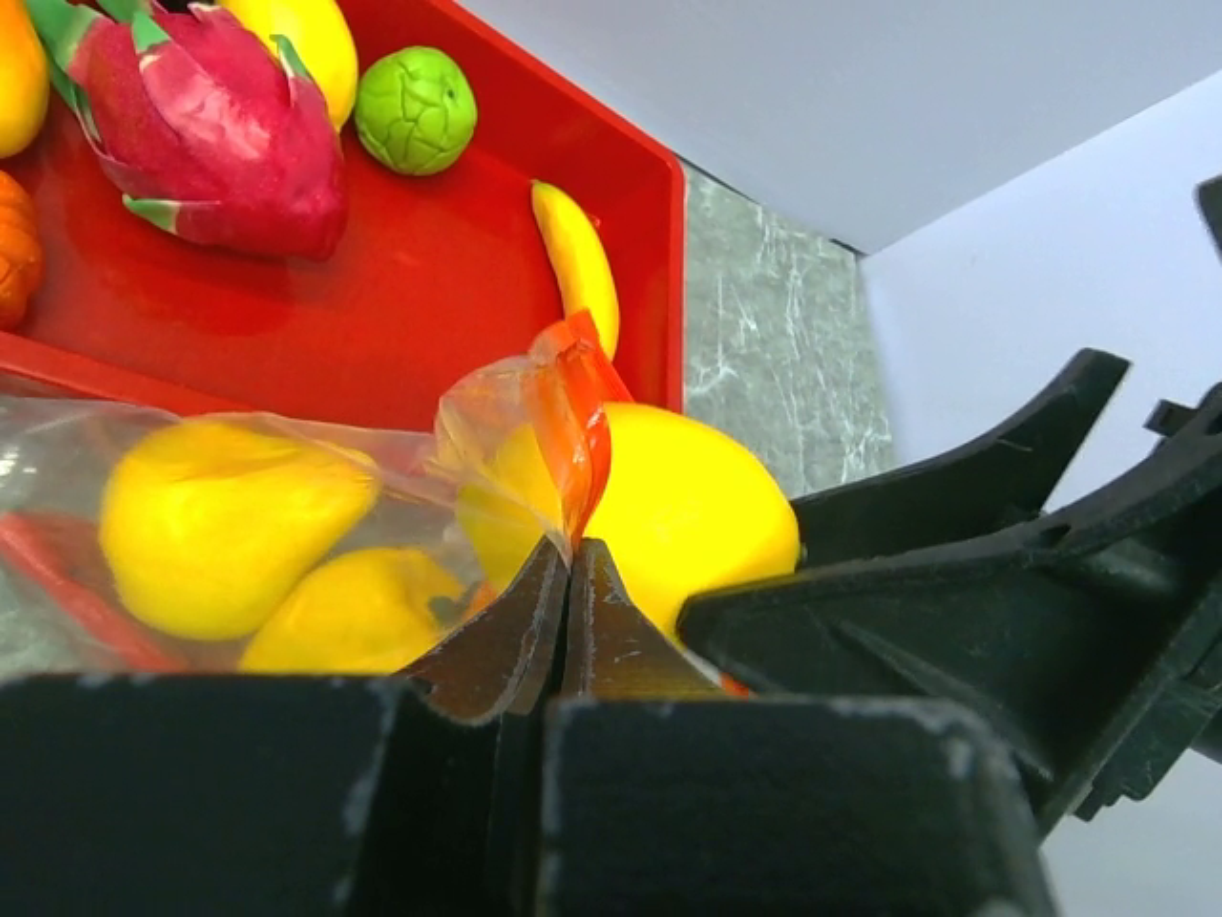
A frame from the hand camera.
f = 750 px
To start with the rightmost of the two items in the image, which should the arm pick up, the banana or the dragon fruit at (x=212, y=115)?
The banana.

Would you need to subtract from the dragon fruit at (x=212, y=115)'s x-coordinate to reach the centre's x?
No.

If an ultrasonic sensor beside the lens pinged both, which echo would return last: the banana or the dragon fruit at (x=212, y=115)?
The banana.

